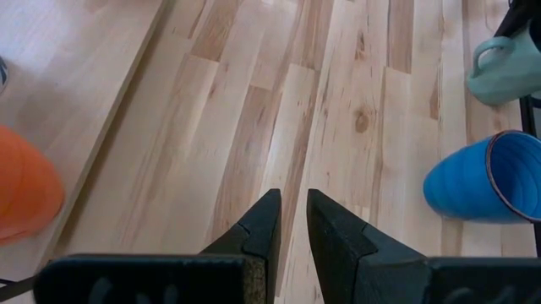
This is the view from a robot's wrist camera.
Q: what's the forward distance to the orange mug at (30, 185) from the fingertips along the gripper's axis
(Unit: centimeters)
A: About 6.3 cm
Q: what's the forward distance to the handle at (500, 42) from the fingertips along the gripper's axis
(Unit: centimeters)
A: About 27.9 cm
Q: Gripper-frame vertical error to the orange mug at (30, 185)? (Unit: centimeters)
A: 2.4 cm down
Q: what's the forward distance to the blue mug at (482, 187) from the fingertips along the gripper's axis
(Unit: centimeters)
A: About 12.8 cm
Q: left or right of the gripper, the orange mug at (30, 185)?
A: Left
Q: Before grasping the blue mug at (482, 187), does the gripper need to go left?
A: No
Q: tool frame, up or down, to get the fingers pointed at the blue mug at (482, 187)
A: Down
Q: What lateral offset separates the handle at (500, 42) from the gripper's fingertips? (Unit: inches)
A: 11.0 in to the right
